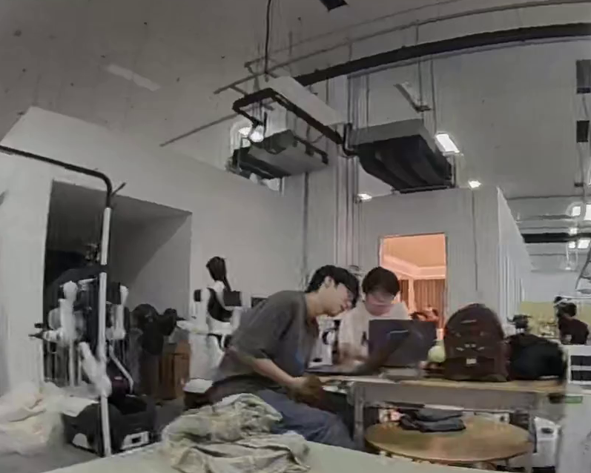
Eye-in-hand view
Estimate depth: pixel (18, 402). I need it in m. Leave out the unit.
2.71
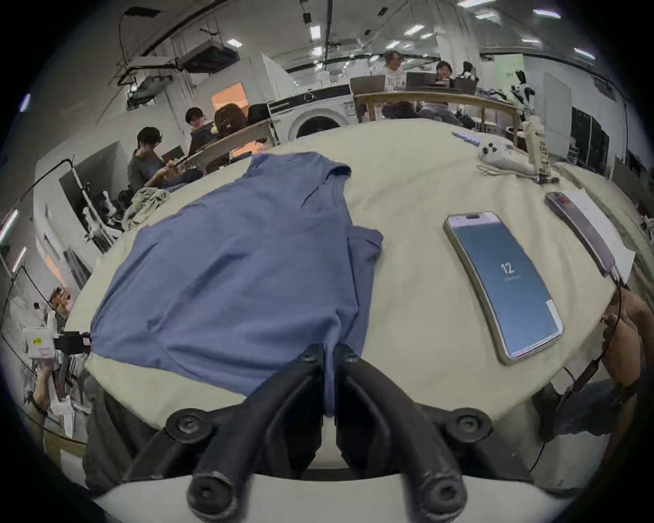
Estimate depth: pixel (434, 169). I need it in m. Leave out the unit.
0.27
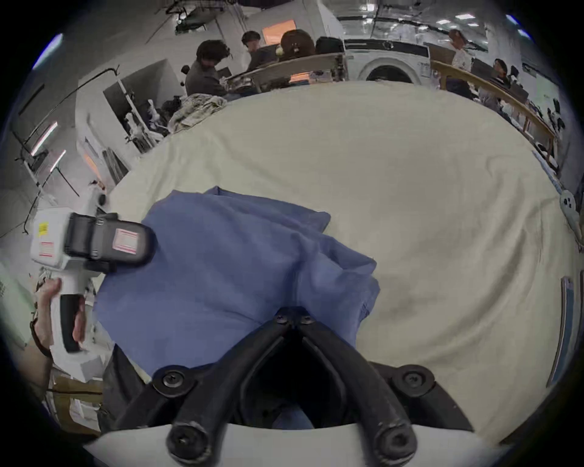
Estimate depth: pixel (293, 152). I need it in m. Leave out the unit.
0.22
